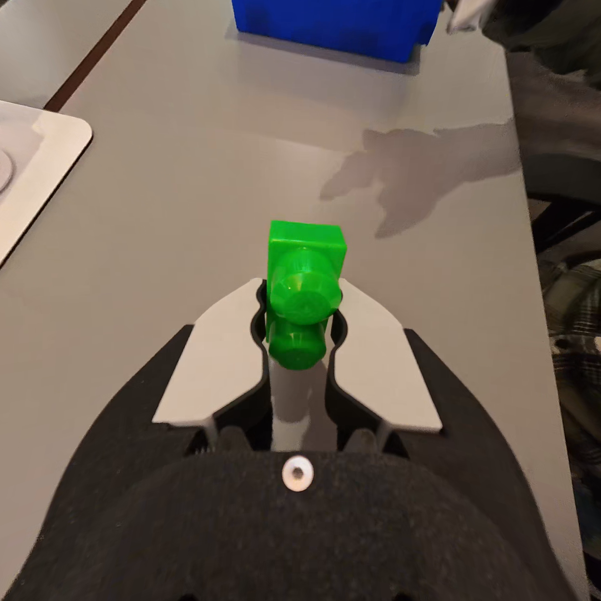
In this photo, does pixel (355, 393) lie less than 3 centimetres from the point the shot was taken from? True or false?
false
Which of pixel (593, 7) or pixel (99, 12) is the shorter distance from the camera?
pixel (593, 7)
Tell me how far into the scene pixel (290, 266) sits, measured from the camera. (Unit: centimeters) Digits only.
9.2
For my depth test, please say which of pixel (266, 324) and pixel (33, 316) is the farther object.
pixel (33, 316)
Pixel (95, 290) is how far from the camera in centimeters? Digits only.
23.4
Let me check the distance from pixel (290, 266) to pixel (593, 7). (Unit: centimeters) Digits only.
34.7
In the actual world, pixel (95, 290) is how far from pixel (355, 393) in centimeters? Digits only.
26.5
